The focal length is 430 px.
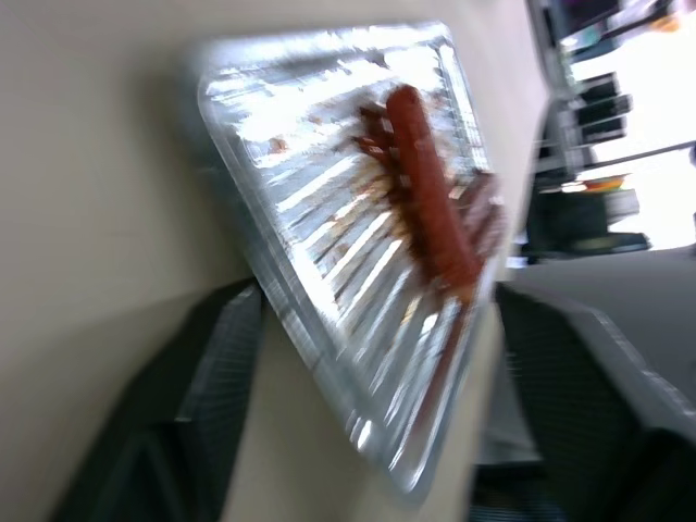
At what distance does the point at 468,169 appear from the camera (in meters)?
0.25

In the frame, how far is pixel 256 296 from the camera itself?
90 mm

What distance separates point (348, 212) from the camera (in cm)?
13.9

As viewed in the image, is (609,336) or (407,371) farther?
(407,371)

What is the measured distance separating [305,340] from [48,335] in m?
0.05

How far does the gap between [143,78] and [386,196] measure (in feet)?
0.30

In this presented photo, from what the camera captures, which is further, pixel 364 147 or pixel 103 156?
pixel 364 147

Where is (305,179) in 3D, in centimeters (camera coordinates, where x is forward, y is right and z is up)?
(12.2, -1.2, 2.4)

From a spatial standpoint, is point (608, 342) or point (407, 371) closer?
point (608, 342)

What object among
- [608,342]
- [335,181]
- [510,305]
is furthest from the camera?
[335,181]

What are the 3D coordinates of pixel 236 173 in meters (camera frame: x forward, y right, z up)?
(0.094, -0.025, 0.020)

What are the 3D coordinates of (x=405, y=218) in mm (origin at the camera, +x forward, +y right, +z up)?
(165, 22, 17)

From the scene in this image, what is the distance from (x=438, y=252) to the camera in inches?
6.66

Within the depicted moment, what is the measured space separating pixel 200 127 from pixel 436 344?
0.394ft

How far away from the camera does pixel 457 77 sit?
0.27 m

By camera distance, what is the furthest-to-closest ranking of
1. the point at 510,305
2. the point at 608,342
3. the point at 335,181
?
the point at 335,181
the point at 510,305
the point at 608,342

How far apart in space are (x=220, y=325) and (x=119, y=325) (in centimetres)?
1.9

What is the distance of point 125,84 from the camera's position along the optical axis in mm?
83

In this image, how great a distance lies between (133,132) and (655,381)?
99mm

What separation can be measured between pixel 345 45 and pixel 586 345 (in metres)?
0.13

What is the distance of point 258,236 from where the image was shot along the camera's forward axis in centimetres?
9.6

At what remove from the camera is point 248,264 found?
0.10m

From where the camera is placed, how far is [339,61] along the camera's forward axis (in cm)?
14.8
